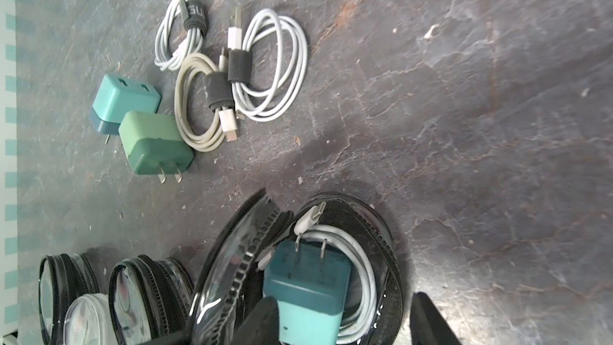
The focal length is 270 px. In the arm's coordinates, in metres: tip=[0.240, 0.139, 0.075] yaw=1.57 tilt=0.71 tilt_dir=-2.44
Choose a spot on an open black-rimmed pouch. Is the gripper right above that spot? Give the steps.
Open black-rimmed pouch: at (384, 264)
Where the gripper would land: (395, 271)
Error right in the picture ≈ -0.007 m
Error up in the picture ≈ 0.002 m
Picture right, in the arm's axes = (cos(yaw), sin(yaw)) = (cos(1.57), sin(1.57)) = (0.001, 1.000)
Picture up, in the arm's axes = (-sin(yaw), cos(yaw)) = (-1.000, 0.001)
Move = error right · picture right + error up · picture up = -0.007 · (0.001, 1.000) + 0.002 · (-1.000, 0.001) = (-0.002, -0.007) m
Target = tip + move = (0.240, 0.139) + (-0.002, -0.007) = (0.238, 0.132) m
Distance to move = √((-0.002)² + (-0.007)²) = 0.007 m
Lined up (within 0.02 m)? 0.007 < 0.02, so yes
